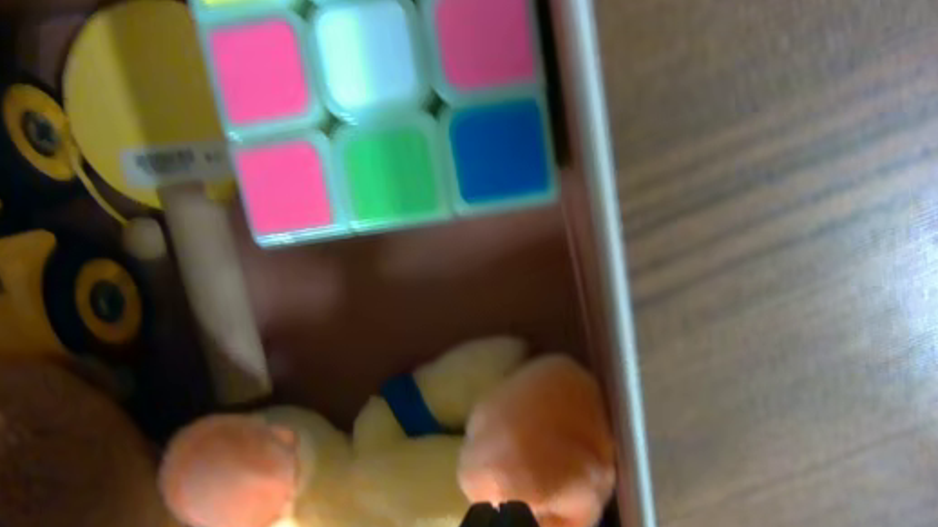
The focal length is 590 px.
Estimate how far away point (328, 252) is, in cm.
16.4
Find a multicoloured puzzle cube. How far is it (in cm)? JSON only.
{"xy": [381, 89], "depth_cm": 9.8}
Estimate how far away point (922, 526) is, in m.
0.180
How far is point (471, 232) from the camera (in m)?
0.161
